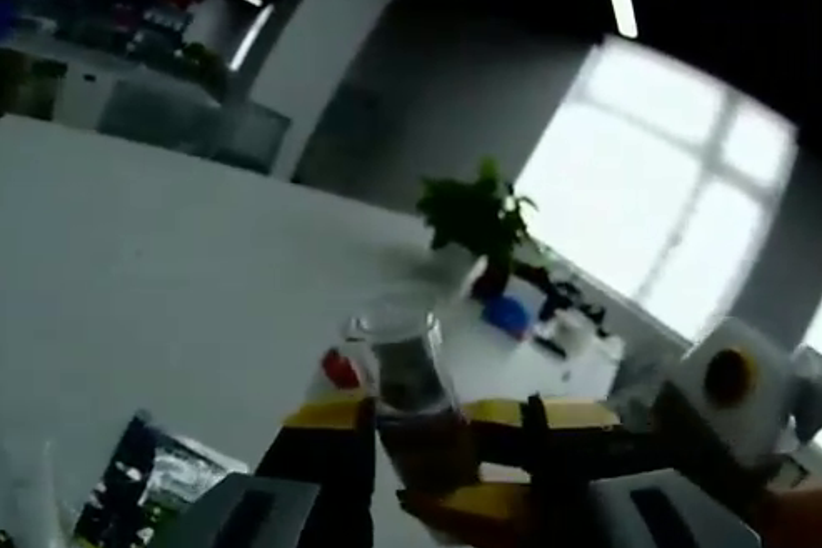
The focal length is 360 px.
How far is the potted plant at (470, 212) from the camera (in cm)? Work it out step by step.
Physical size: about 32.0 cm
Endpoints: (439, 180), (513, 257)
Apparent size = sqrt((513 - 439)^2 + (257 - 180)^2) = 107 px
Distance from the camera = focal length * physical size / apparent size = 360 * 32.0 / 107 = 107.7 cm
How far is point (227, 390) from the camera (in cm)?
30.7
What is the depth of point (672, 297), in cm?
189.4
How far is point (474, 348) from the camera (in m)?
0.733
